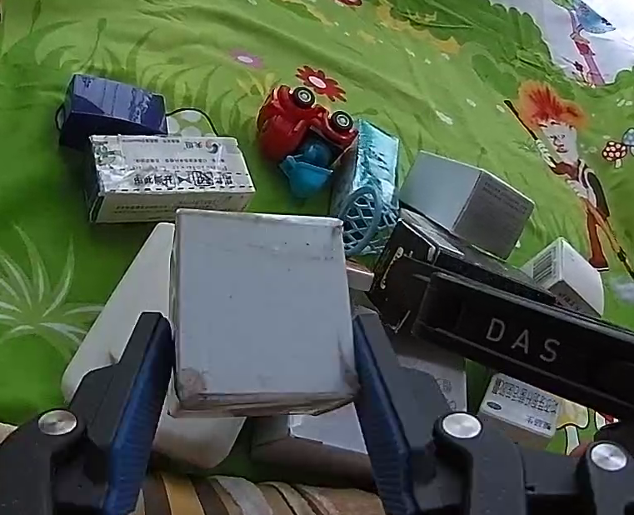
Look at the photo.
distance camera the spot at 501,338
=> 0.130 metres.
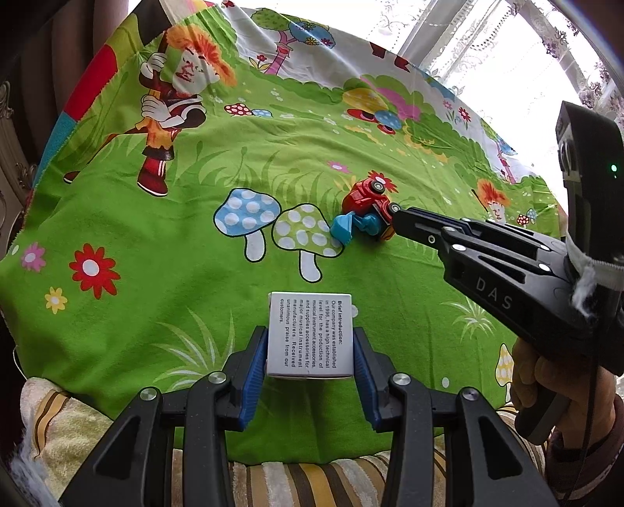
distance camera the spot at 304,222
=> 0.187 metres.
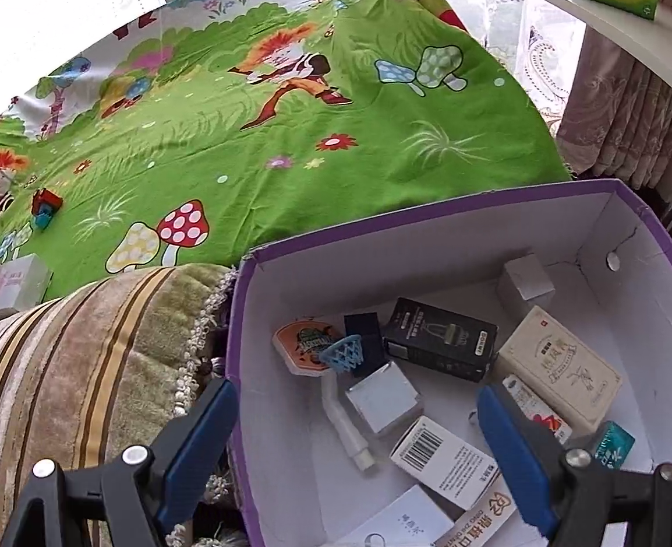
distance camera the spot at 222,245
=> 0.258 metres.
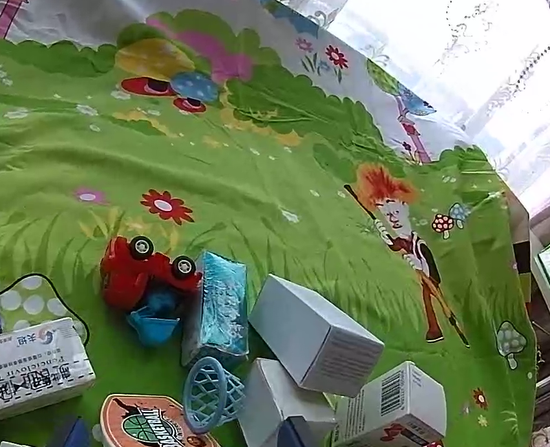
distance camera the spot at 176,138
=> 0.361 metres.
